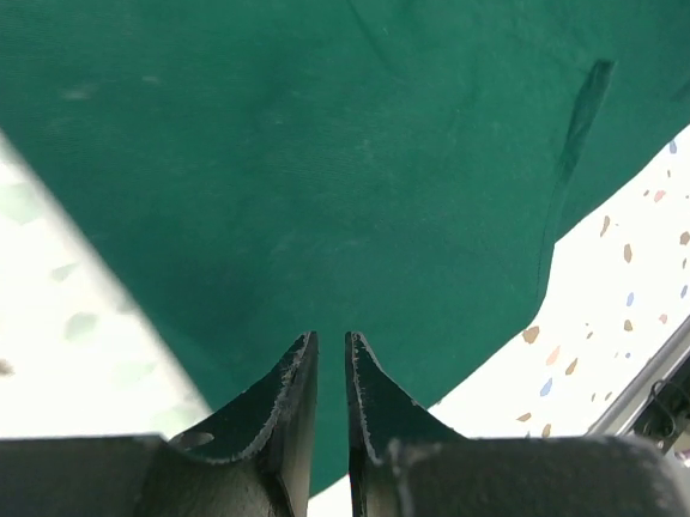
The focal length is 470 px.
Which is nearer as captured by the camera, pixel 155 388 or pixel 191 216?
pixel 191 216

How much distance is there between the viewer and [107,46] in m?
0.159

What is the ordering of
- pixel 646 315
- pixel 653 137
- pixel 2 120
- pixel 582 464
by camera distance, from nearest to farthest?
1. pixel 582 464
2. pixel 2 120
3. pixel 653 137
4. pixel 646 315

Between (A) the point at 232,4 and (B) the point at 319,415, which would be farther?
(B) the point at 319,415

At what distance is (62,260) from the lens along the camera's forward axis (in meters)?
0.184

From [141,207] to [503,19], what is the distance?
189 millimetres

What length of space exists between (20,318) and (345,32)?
17.3 cm

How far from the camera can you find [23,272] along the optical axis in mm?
178

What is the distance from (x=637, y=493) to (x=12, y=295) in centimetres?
20.7

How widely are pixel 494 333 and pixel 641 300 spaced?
0.866 feet

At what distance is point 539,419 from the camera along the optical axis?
1.211 ft

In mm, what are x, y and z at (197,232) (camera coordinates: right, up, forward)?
(-57, 10, 181)

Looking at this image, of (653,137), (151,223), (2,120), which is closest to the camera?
(2,120)

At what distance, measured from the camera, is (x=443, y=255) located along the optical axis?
0.229 meters

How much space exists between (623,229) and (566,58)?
193 millimetres

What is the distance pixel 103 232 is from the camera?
0.178 metres

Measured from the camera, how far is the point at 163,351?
0.211 m

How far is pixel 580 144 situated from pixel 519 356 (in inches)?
6.32

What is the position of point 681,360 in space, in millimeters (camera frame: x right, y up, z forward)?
(352, -107, 473)

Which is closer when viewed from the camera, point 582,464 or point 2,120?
point 582,464

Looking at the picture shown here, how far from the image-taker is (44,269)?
0.182 meters

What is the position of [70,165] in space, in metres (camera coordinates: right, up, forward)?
(-0.093, 0.031, 0.159)

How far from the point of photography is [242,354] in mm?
206
